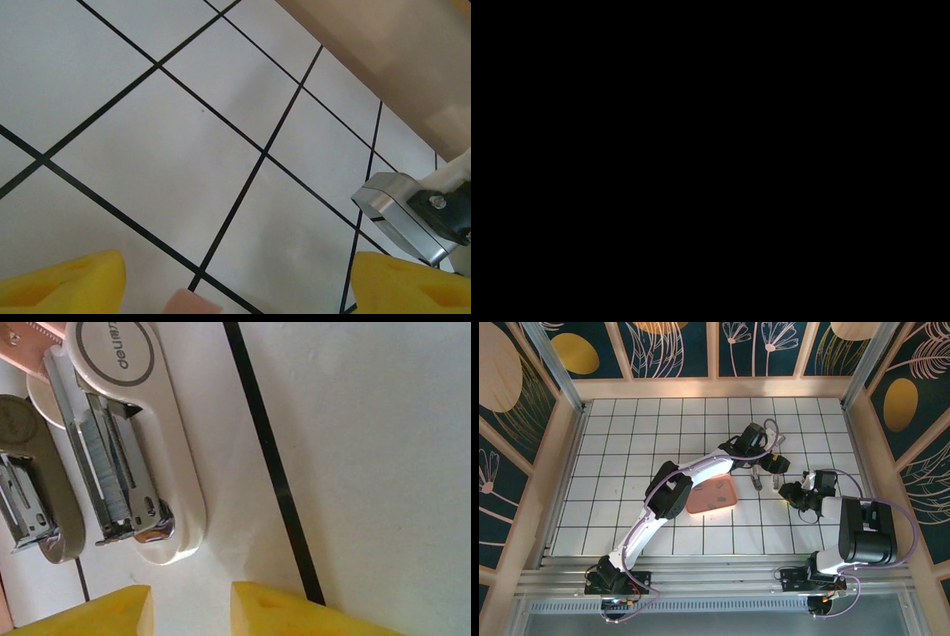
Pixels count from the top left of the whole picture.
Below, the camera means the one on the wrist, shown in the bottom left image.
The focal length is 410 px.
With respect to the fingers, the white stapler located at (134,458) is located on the left.
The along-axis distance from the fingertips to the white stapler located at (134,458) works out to 1.9cm.
